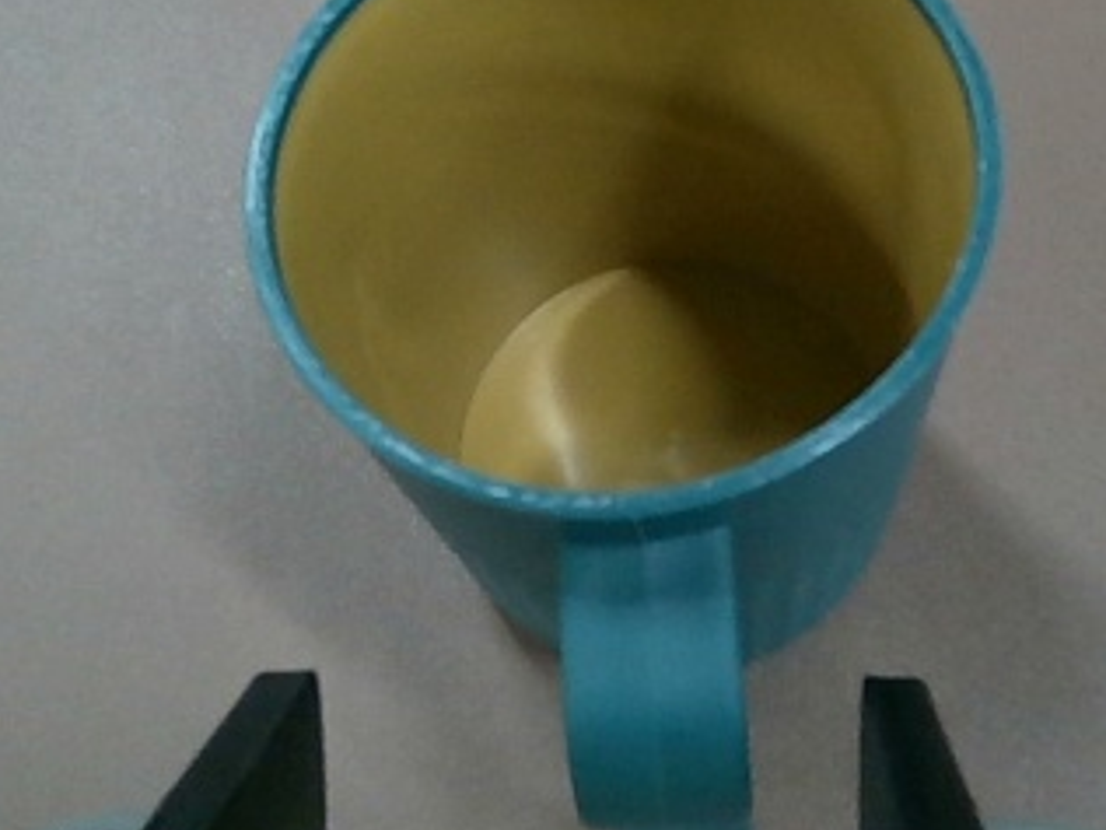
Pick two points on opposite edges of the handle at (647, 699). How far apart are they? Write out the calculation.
Real size ≈ 1.8 cm
Opposite edges: (563, 706), (745, 692)
Size in the image = √((745 - 563)² + (706 - 692)²) = 183 px
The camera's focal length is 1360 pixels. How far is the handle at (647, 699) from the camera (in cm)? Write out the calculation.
Distance = focal length · real size / size in the image = 1360 · 1.8 / 183 = 13.4 cm
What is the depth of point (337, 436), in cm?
24.1
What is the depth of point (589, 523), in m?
0.130
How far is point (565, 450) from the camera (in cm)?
23.5
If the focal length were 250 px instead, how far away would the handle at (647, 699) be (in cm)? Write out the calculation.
Distance = focal length · real size / size in the image = 250 · 1.8 / 183 = 2.5 cm
